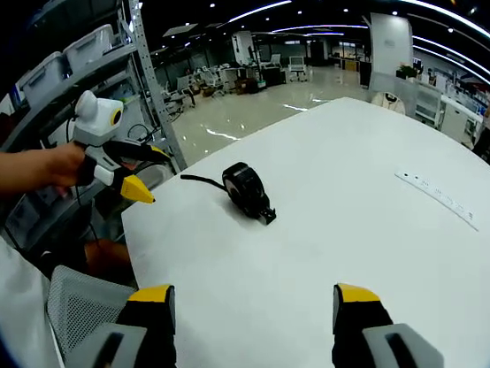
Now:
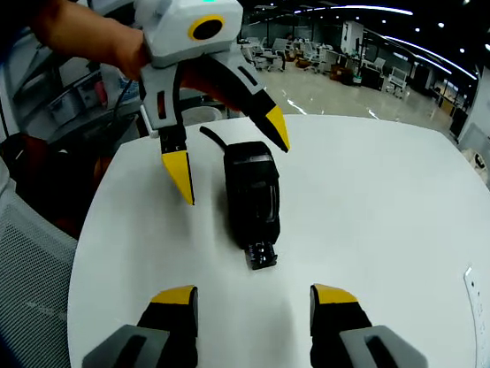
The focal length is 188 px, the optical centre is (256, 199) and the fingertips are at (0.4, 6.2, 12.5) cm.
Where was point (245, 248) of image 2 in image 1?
[257, 217]
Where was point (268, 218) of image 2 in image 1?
[261, 195]
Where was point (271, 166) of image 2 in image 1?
[252, 170]
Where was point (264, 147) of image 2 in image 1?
[243, 163]
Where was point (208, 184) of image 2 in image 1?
[213, 203]
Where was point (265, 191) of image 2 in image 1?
[255, 181]
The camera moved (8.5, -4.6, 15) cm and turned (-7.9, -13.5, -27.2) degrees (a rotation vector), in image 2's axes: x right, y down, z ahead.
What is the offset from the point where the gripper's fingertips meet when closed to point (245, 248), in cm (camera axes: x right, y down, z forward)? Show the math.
Match in image 1: (257, 217)
Lens distortion: small
Without the rotation = (257, 217) rotated by (7.9, 13.5, 27.2) degrees = (298, 201)
Shift in x = 298 − 245 = 53 px
Pixels from centre = 298 − 256 = 42 px
Depth = (focal length × move right − pixels from centre × move ahead) ÷ shift = (188 × 8.5 − 42 × 15) ÷ 53 = (1598 − 630) ÷ 53 = 968 ÷ 53 = 18.3 cm
Right of the camera = (x − centre x) × depth ÷ focal length = (245 − 256) × 18.3 ÷ 188 = -1.1 cm
Down from the camera = (y − centre y) × depth ÷ focal length = (248 − 199) × 18.3 ÷ 188 = 4.8 cm
Offset = (right, down, depth) − fingertips = (-1.1, 4.8, 18.3) − (0.4, 6.2, 12.5) = (-1.5, -1.4, 5.8) cm
Between the fingers? no
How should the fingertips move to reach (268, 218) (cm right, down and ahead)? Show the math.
Match in image 1: (261, 195)
Lens distortion: small
Without the rotation = (261, 195) rotated by (7.9, 13.5, 27.2) degrees = (313, 183)
Shift in x = 313 − 268 = 45 px
Pixels from centre = 313 − 256 = 57 px
Depth = (focal length × move right − pixels from centre × move ahead) ÷ shift = (188 × 8.5 − 57 × 15) ÷ 45 = (1598 − 855) ÷ 45 = 743 ÷ 45 = 16.5 cm
Right of the camera = (x − centre x) × depth ÷ focal length = (268 − 256) × 16.5 ÷ 188 = 1.1 cm
Down from the camera = (y − centre y) × depth ÷ focal length = (218 − 199) × 16.5 ÷ 188 = 1.7 cm
Offset = (right, down, depth) − fingertips = (1.1, 1.7, 16.5) − (0.4, 6.2, 12.5) = (0.7, -4.5, 4.0) cm
Between the fingers? no
